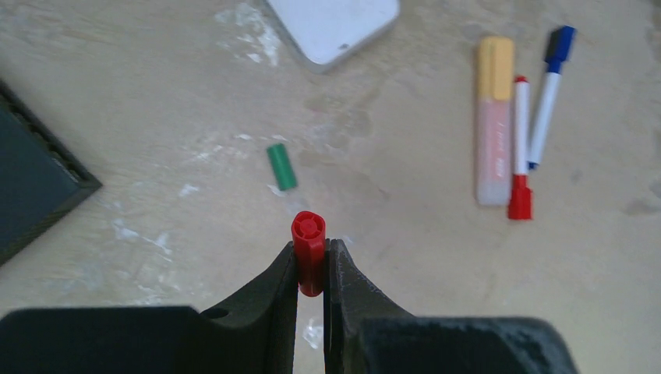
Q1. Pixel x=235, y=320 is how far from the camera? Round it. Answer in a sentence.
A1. Measured from the camera, pixel x=235, y=320 is 6 centimeters away.

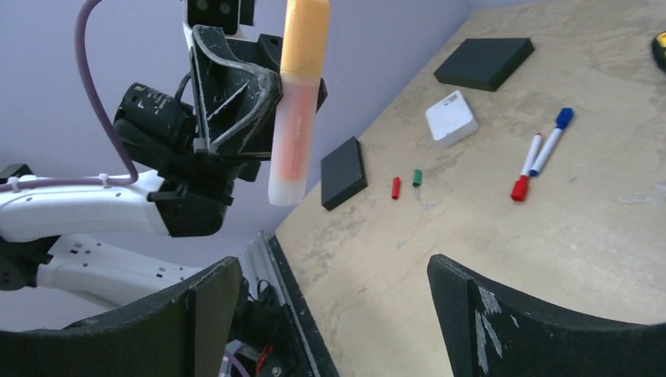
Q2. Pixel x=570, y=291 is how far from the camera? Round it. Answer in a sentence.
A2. Measured from the camera, pixel x=570, y=291 is 32 centimeters away.

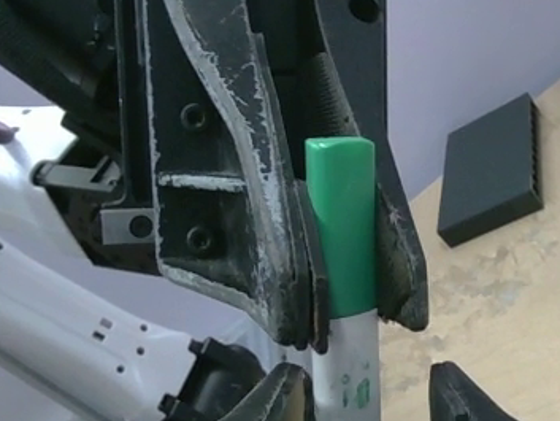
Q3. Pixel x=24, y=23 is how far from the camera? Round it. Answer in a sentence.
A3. Measured from the camera, pixel x=24, y=23 is 25 centimeters away.

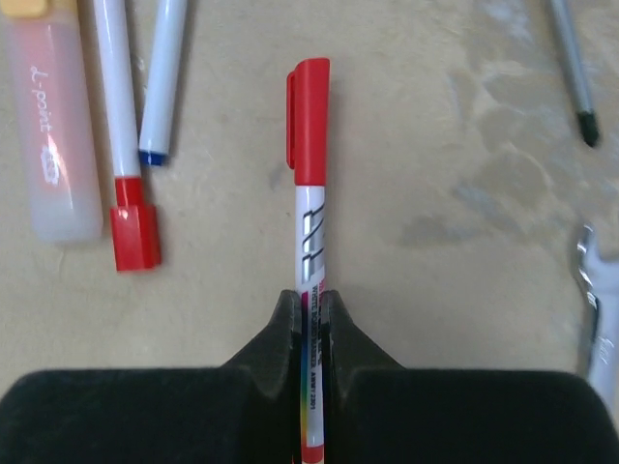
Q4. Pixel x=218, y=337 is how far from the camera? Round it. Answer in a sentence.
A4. Measured from the camera, pixel x=218, y=337 is 16 centimeters away.

